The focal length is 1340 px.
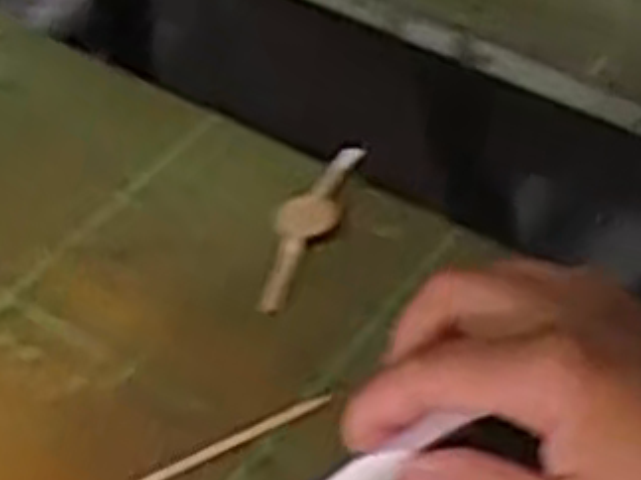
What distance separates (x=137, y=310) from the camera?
1.395 feet

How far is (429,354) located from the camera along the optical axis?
1.142 ft

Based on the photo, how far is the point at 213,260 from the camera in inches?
17.18

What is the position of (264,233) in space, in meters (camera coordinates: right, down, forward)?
(-0.017, -0.002, 0.442)

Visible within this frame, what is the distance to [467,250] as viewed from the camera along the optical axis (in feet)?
1.393

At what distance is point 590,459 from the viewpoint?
0.316 meters

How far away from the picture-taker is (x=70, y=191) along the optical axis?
18.63 inches

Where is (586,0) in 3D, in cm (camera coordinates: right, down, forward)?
(10.2, -9.2, 50.3)

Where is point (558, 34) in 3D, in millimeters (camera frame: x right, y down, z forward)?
(88, -76, 485)

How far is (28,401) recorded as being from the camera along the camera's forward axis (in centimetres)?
40.7

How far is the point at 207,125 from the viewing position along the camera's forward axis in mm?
478

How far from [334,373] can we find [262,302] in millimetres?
39

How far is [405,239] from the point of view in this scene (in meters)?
0.430
